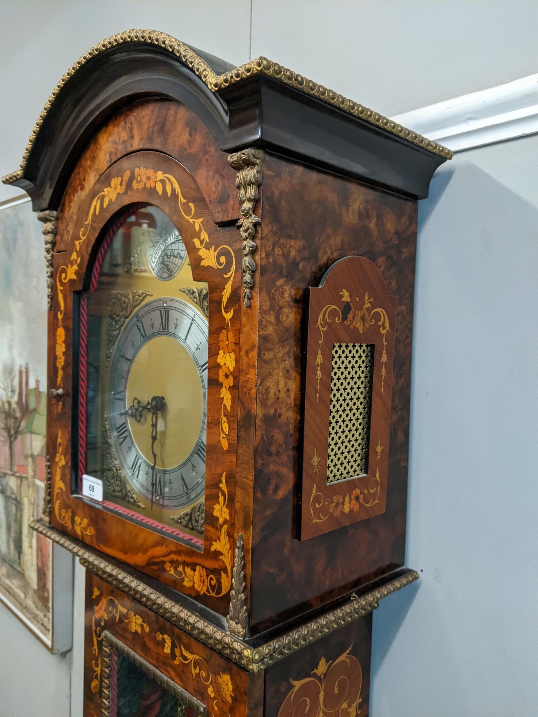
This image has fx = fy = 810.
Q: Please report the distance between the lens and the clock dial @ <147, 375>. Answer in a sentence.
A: From the lens, the clock dial @ <147, 375> is about 37.3 inches away.
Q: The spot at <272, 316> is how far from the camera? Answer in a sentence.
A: The spot at <272, 316> sits 30.6 inches from the camera.
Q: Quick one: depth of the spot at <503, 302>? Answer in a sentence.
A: From where the picture was taken, the spot at <503, 302> is about 36.0 inches away.
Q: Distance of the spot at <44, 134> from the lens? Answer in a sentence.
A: The camera depth at the spot at <44, 134> is 39.9 inches.
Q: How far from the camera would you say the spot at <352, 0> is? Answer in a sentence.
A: Seen from the camera, the spot at <352, 0> lies at a depth of 41.1 inches.
